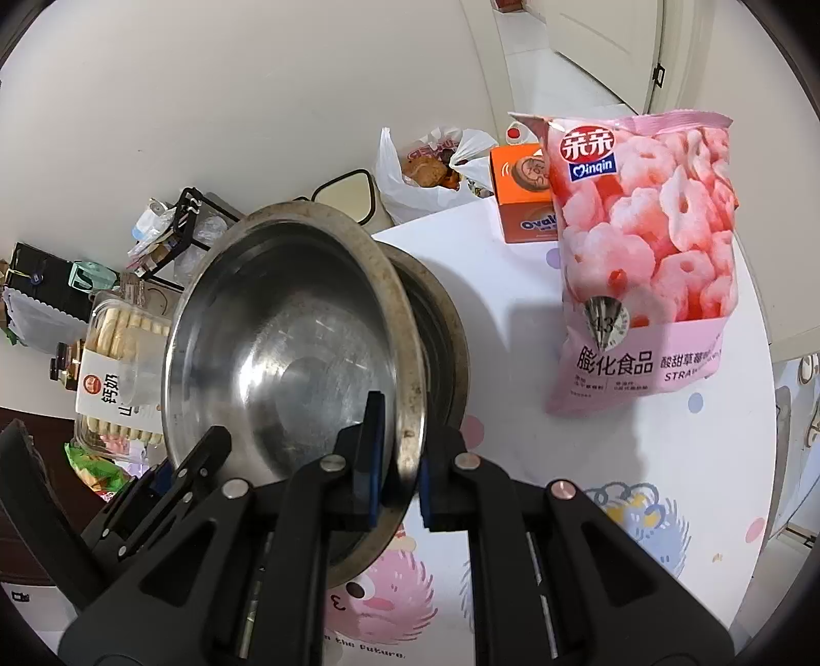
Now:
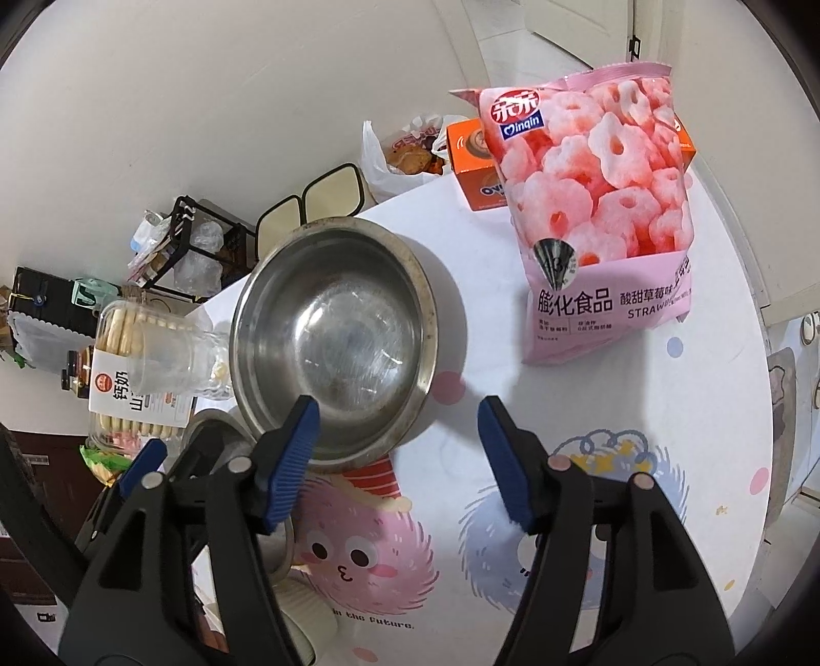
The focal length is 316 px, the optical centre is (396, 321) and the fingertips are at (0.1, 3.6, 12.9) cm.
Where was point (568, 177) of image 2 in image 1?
[634, 233]
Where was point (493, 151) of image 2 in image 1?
[557, 192]
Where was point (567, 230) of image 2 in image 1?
[624, 290]
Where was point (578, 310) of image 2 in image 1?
[619, 371]
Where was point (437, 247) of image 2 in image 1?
[467, 280]
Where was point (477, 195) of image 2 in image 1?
[516, 229]
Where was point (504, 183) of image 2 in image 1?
[559, 225]
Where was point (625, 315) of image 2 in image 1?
[662, 378]
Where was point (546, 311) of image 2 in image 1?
[585, 368]
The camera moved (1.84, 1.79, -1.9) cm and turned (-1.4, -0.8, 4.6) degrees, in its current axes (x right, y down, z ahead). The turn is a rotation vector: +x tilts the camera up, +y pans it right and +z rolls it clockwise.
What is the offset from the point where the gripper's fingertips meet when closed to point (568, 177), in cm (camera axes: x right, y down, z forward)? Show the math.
In image 1: (634, 233)
Lens distortion: too large to triangulate
Estimated depth ≈ 11.3 cm
Right of the camera ≈ 7.6 cm
Down from the camera ≈ -6.3 cm
From the fingertips = (right, down, depth) − fingertips = (7.6, -6.3, 11.3) − (0.1, 3.6, 12.9) = (7.5, -9.9, -1.6) cm
Would the fingertips close on that exact spot? no
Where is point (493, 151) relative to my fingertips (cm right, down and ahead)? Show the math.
In image 1: (557, 192)
Lens distortion: too large to triangulate
Estimated depth ≈ 12.8 cm
Right of the camera ≈ 4.6 cm
Down from the camera ≈ -8.0 cm
From the fingertips = (right, down, depth) − fingertips = (4.6, -8.0, 12.8) − (0.1, 3.6, 12.9) = (4.5, -11.6, -0.1) cm
Would the fingertips close on that exact spot? no
